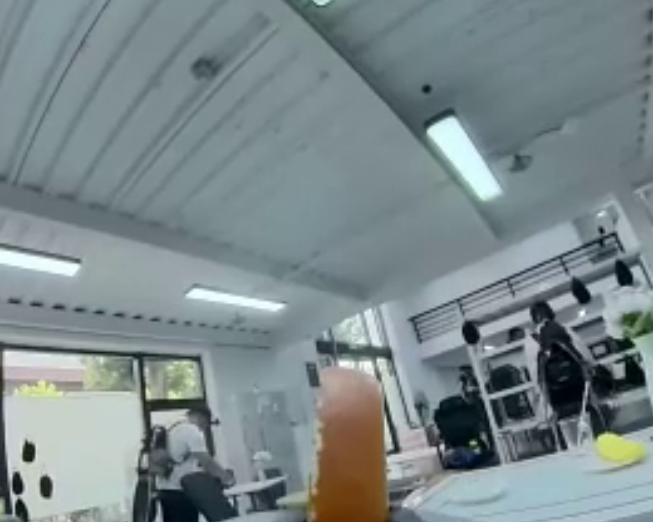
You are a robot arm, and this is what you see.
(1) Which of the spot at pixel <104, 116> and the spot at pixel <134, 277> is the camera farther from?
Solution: The spot at pixel <134, 277>.
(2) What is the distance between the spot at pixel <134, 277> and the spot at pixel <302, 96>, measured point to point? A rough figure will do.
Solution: About 2.6 m.
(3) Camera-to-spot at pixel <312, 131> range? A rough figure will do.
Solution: About 2.6 m.
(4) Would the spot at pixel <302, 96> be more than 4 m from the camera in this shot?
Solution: No.
